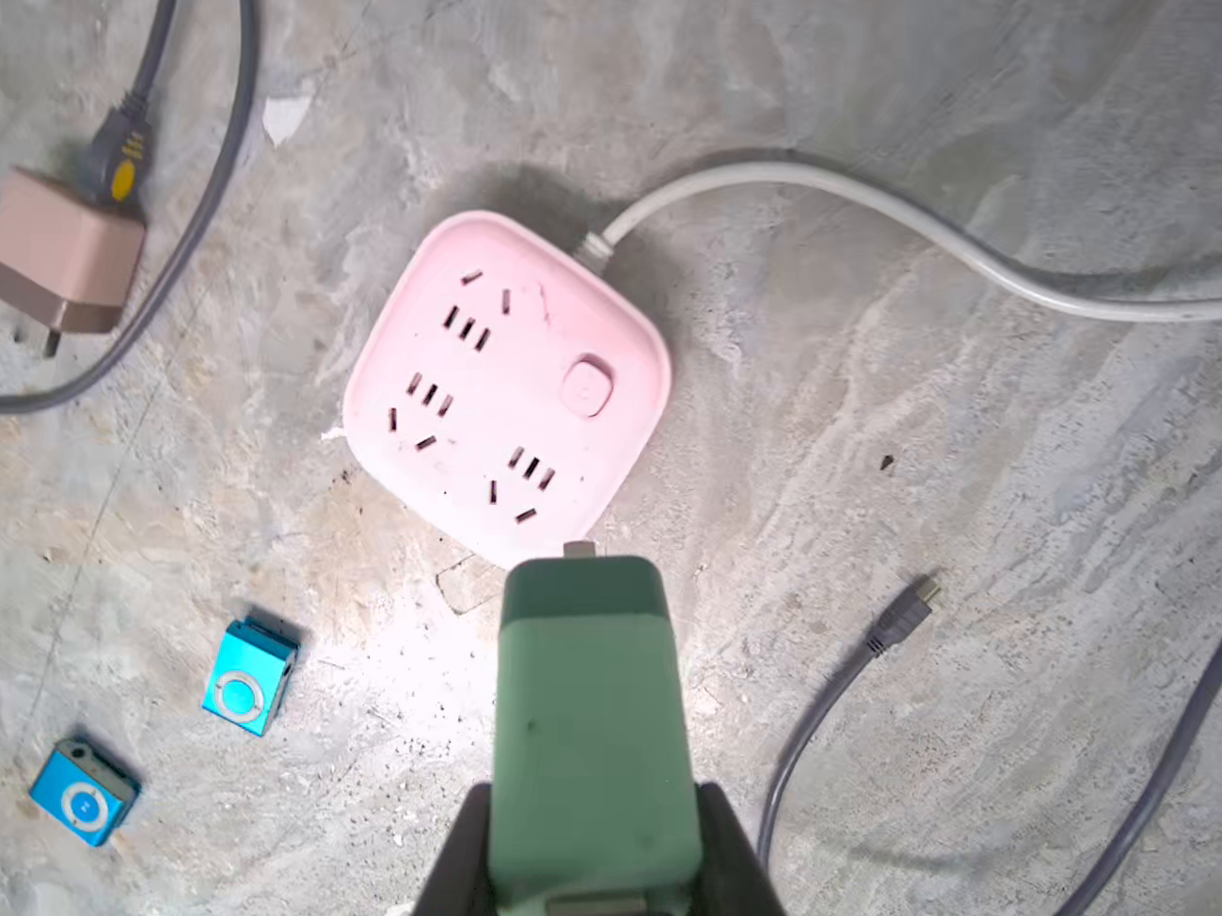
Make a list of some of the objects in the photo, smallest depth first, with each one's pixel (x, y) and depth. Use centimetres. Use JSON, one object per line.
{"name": "pink charger", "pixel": [501, 390], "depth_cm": 21.8}
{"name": "gray cable", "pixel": [908, 611], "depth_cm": 23.6}
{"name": "blue mp3 player", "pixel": [246, 680], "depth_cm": 26.7}
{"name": "blue mp3 player", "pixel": [86, 793], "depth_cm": 28.5}

